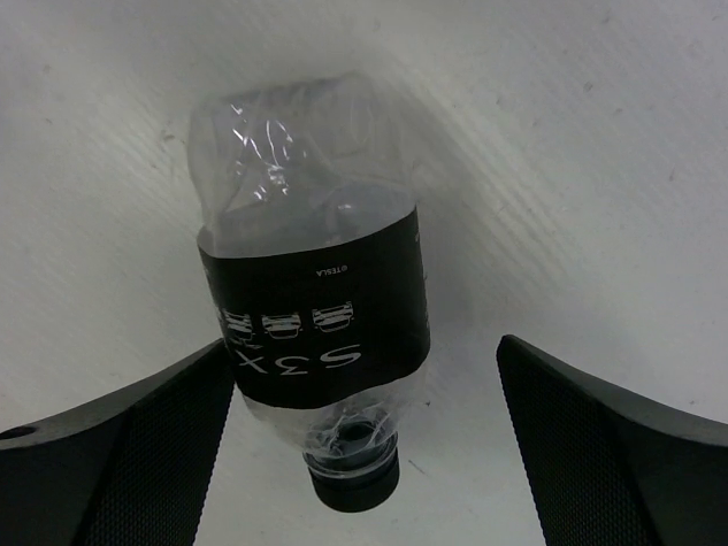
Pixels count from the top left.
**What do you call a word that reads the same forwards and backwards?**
It is called a palindrome.

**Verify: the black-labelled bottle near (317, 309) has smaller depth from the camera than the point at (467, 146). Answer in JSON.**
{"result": true}

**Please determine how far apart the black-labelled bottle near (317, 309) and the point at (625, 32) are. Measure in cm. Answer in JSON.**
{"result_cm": 13.4}

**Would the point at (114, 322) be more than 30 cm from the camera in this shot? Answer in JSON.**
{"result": false}

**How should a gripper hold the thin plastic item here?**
Gently, around its middle.

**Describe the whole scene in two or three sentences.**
A crumpled, transparent bottle with a dark wrap and cap rests on a light, slightly scuffed surface. Two dark, textured gripper fingers reach in from the lower left and lower right. Nothing else of note is in view, and the lighting is rather dim.

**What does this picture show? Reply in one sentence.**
A clear plastic bottle with a black label and a black cap lies on a pale surface between two dark gripper fingers.

